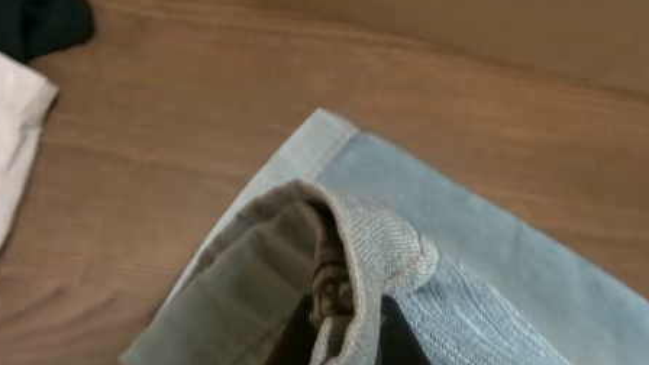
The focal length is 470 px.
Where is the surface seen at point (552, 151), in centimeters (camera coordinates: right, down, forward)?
(20.2, -2.7, 40.3)

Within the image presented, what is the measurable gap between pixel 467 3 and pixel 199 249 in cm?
27.7

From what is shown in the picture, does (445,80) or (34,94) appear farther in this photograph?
(445,80)

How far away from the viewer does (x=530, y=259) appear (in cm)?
35.2

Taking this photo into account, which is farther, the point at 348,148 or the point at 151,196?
the point at 348,148

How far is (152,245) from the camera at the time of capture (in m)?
0.309

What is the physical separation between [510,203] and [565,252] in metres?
0.056

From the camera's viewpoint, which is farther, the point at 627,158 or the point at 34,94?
the point at 627,158

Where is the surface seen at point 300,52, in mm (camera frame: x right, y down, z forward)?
(-19, -108, 389)

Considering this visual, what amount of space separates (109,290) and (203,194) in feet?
0.266

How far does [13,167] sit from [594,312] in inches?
16.19

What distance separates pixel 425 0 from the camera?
1.218 ft

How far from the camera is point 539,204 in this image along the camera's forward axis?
0.380m

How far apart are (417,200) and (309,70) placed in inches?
5.43

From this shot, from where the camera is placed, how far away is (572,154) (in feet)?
1.334

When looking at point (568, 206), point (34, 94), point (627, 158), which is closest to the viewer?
point (34, 94)

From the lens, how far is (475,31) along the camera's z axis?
0.397 m

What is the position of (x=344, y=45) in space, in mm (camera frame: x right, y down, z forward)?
(17, -118, 400)

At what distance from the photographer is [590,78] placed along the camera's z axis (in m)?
0.438

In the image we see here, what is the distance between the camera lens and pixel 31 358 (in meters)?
0.274

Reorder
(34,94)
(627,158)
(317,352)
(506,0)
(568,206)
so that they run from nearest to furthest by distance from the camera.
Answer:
(317,352)
(34,94)
(506,0)
(568,206)
(627,158)

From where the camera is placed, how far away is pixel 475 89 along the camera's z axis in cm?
41.2

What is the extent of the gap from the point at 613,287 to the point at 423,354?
36.5 cm
